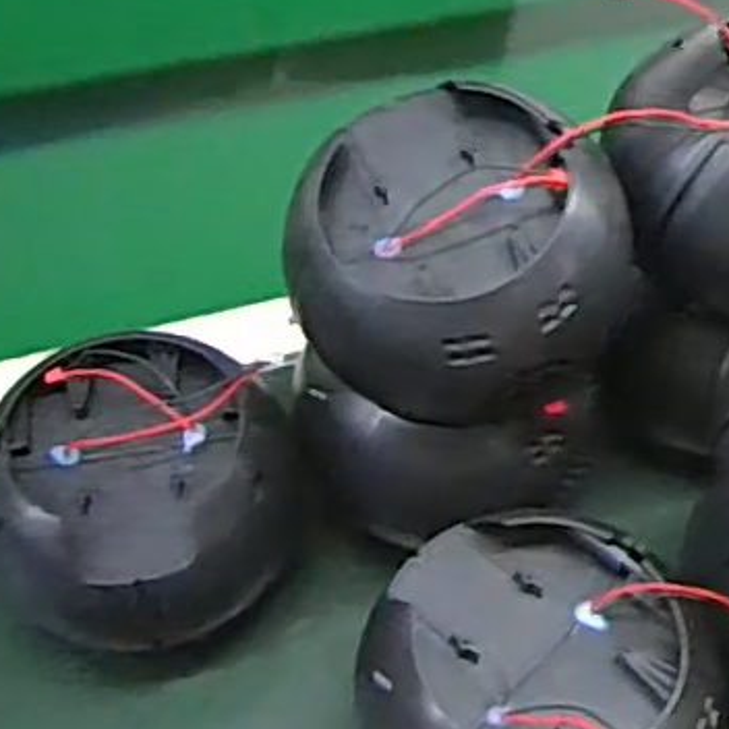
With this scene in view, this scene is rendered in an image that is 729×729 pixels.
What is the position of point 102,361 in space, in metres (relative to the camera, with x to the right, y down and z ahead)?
(-0.109, -0.001, 0.504)

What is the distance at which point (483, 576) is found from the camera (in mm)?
448

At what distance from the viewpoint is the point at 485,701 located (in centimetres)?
41.5

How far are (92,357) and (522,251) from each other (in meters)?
0.193

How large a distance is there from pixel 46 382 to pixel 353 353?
0.452 feet

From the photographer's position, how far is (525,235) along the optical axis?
426mm

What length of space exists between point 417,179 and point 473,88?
4.9 cm

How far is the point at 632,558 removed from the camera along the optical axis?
1.423 ft

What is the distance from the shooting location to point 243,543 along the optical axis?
0.516m

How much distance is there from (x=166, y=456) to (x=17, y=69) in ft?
1.692

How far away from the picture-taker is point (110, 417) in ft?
1.653

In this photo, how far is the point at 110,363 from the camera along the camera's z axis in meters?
0.504

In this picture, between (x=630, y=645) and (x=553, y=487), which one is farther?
(x=553, y=487)

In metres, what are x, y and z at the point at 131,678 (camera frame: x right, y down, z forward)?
(-0.099, 0.133, 0.510)

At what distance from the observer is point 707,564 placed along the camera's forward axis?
0.463 meters

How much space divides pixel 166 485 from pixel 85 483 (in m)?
0.031

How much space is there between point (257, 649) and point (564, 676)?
15.1cm

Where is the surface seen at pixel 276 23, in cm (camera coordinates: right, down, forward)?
(-7.6, -29.9, 104.7)

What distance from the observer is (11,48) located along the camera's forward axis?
89.4cm
